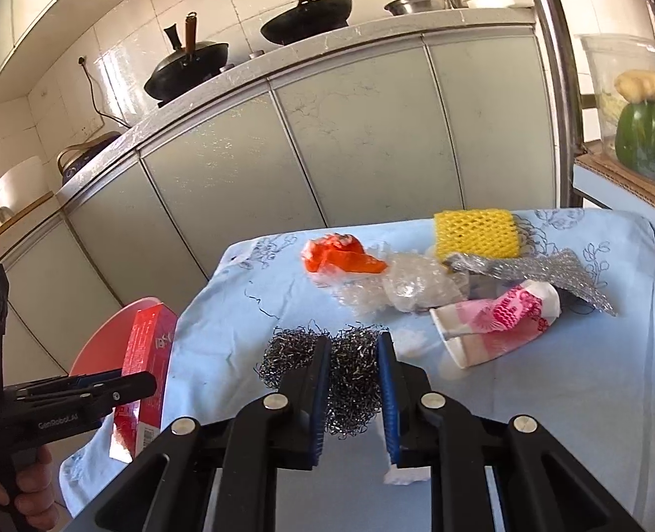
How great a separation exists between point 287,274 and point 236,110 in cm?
51.1

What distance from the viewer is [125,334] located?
45.0 cm

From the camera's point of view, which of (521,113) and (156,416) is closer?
(156,416)

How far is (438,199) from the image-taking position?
2.641 feet

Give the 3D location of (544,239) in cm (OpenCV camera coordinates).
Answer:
(20.0, -2.5, 23.2)

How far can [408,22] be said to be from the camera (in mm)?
538

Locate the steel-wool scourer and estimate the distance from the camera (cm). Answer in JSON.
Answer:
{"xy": [352, 384], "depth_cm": 12.5}

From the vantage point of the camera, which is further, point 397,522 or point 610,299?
point 610,299

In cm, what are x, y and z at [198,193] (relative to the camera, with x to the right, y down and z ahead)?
(-34.4, -19.1, 74.5)

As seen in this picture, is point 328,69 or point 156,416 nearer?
point 156,416

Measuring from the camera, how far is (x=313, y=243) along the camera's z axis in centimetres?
25.4

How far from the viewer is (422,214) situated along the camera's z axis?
82.5 cm

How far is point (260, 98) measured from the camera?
636 mm

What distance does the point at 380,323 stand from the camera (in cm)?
24.4

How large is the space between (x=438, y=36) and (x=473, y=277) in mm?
700

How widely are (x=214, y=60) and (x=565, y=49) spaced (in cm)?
94.4

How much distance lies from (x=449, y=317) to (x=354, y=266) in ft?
0.283

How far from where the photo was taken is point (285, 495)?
15.0cm
